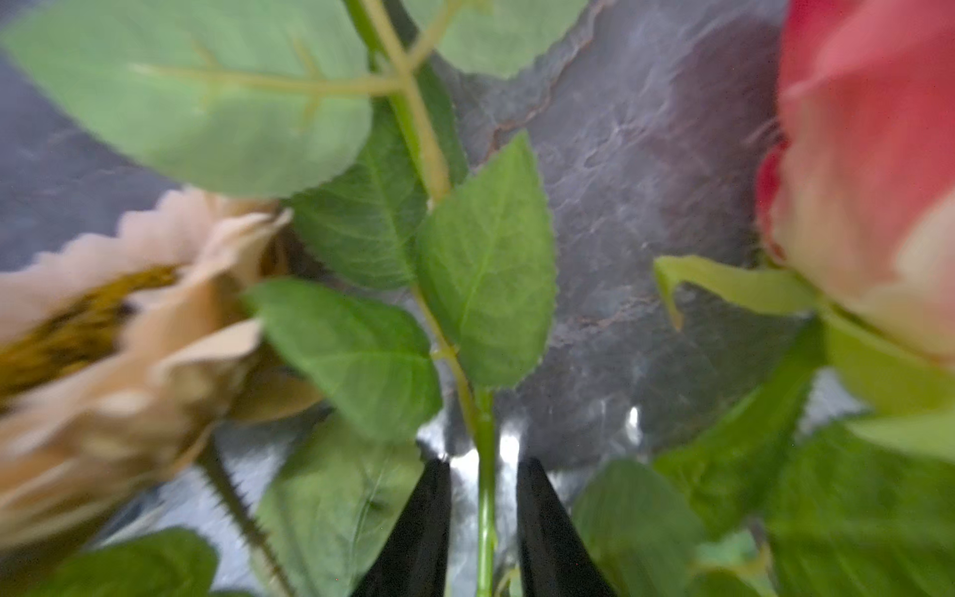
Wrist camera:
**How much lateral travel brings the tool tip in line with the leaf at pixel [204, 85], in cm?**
left by 4.4 cm

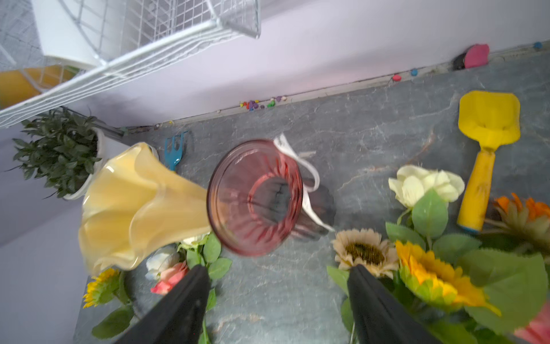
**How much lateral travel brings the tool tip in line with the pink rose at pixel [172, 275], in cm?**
left by 20.8 cm

